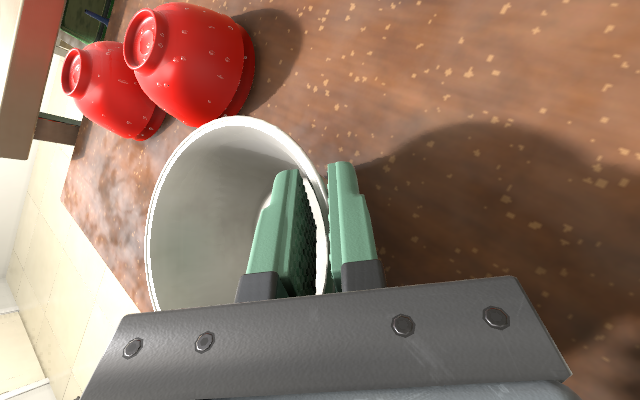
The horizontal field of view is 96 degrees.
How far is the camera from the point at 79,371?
6.319ft

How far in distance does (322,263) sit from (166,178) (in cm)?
11.2

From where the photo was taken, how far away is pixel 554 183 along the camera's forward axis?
14.7 centimetres

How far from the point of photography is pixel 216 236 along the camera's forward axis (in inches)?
8.06

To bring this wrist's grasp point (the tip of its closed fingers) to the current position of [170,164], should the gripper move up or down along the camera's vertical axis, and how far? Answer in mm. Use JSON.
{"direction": "up", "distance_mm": 20}

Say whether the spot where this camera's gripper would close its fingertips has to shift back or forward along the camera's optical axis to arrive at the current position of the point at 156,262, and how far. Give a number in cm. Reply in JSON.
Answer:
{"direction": "forward", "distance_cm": 4.4}

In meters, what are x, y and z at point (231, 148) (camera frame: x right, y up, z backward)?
(-0.051, 0.030, -0.166)

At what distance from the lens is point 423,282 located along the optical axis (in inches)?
6.96

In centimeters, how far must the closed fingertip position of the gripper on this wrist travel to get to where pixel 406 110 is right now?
9.7

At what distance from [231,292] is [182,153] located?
97 millimetres

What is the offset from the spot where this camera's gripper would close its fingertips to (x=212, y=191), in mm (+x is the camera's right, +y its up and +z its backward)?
(-72, 5, -61)

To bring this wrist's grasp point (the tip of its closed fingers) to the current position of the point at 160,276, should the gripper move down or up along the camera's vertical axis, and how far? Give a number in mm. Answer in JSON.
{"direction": "down", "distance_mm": 47}

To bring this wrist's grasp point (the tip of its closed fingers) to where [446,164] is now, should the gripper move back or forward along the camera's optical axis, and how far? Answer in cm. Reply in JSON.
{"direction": "forward", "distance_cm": 4.2}

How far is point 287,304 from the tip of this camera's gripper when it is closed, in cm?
7.0

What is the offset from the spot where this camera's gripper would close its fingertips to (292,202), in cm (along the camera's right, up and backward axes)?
(-1.1, -0.2, 2.7)

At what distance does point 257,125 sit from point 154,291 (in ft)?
0.39

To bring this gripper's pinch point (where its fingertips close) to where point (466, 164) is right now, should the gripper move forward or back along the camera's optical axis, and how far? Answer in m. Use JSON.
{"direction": "forward", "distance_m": 0.037}

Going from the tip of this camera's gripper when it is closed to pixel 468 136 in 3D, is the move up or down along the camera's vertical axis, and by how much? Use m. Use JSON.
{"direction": "up", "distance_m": 0.036}

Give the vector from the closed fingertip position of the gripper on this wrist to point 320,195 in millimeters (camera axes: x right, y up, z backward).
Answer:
(0, 1, 16)

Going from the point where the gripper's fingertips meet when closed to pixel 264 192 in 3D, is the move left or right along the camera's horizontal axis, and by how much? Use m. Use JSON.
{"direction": "left", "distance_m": 0.043}
